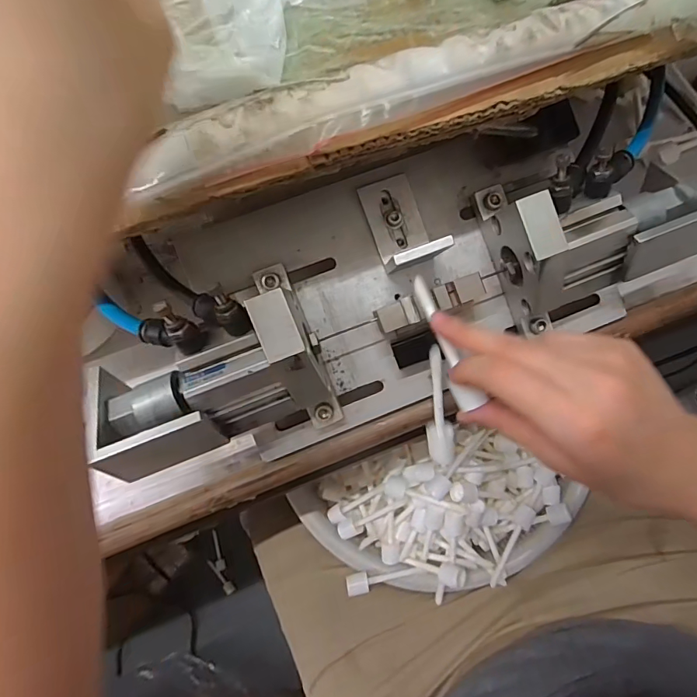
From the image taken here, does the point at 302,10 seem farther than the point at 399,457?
No

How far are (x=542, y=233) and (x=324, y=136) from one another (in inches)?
4.99

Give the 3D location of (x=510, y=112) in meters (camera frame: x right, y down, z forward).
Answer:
(0.083, -0.120, 0.205)

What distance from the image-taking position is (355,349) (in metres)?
0.303

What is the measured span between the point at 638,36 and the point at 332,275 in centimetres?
21.3

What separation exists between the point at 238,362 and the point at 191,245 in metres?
0.116

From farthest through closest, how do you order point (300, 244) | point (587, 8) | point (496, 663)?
point (496, 663) → point (300, 244) → point (587, 8)

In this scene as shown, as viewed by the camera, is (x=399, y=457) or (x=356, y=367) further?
(x=399, y=457)

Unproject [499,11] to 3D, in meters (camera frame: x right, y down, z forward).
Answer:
(0.081, -0.182, 0.215)

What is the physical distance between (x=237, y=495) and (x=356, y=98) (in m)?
0.256

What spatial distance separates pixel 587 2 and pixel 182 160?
0.207 m

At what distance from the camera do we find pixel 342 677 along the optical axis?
0.405m

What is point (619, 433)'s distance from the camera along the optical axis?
0.179 metres

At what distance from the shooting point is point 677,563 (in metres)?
0.365

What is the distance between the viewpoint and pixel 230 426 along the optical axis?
265mm

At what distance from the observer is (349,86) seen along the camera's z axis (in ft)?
0.636

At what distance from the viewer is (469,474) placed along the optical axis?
1.395ft

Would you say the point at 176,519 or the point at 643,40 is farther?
the point at 176,519

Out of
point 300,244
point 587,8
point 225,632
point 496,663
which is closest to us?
point 587,8

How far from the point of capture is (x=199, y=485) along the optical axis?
324 millimetres

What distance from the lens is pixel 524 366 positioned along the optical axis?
0.647 ft

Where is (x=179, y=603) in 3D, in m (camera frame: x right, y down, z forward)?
(-0.334, 0.512, 0.973)

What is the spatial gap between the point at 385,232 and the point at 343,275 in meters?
0.041
